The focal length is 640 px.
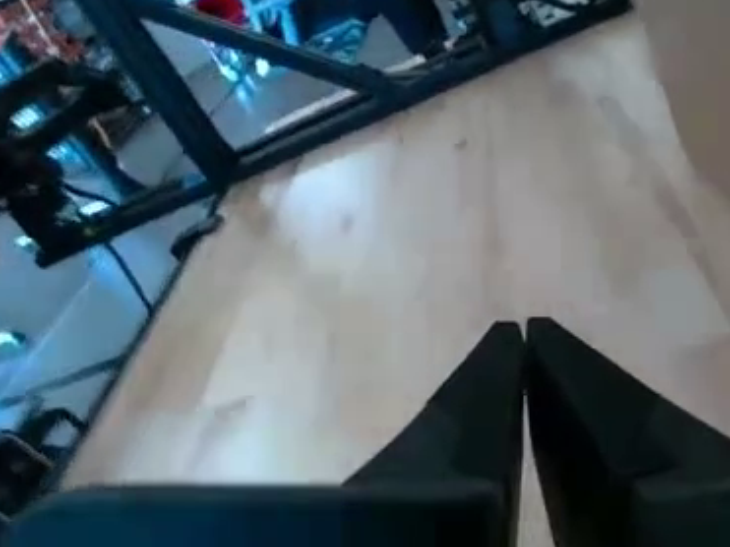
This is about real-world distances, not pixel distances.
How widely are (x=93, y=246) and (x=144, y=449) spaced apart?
48.7 centimetres

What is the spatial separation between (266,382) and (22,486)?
0.151m

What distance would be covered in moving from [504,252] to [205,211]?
44.0 cm

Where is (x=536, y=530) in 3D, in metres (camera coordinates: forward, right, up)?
(0.234, 0.064, -0.096)

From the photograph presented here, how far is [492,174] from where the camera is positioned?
48.4cm

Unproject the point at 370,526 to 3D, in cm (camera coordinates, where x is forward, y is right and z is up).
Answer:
(3.5, 0.0, -1.3)

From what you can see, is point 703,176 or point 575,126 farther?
point 575,126

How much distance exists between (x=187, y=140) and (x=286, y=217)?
193 mm

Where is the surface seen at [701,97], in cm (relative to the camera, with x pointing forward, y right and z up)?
(29.3, 16.7, 8.8)

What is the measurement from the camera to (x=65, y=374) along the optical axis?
2587 mm

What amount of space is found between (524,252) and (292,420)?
0.544ft

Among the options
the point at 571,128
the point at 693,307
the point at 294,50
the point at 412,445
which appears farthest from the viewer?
the point at 294,50

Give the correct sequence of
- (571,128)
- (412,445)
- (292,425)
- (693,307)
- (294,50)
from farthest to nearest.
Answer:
1. (294,50)
2. (571,128)
3. (292,425)
4. (693,307)
5. (412,445)

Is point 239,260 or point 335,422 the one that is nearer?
point 335,422

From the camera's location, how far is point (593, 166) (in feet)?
1.377

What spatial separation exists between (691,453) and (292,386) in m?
0.346

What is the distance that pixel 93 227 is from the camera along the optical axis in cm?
83.1

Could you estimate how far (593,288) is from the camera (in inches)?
12.67

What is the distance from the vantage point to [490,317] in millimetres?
347

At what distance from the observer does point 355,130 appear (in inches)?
28.70

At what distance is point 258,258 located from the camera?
1.885 feet

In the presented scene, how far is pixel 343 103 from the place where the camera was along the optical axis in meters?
0.752

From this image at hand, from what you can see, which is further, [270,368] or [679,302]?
[270,368]
